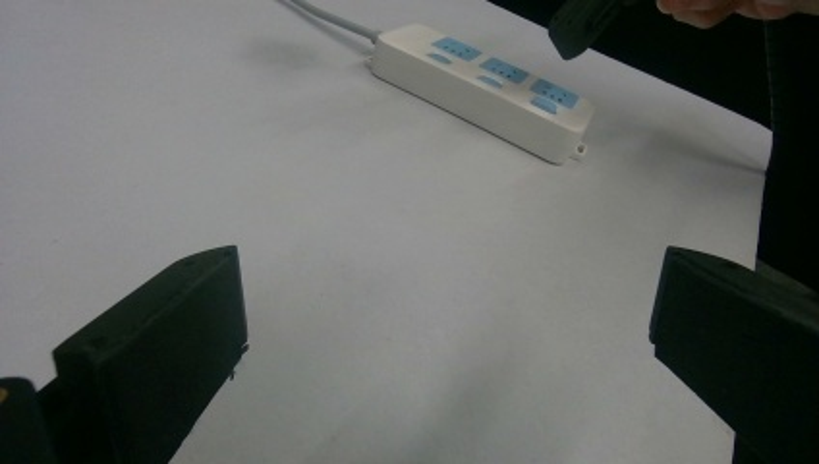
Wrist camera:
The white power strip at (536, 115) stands three centimetres high.
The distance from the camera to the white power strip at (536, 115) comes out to twenty-eight centimetres.
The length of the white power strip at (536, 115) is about sixteen centimetres.
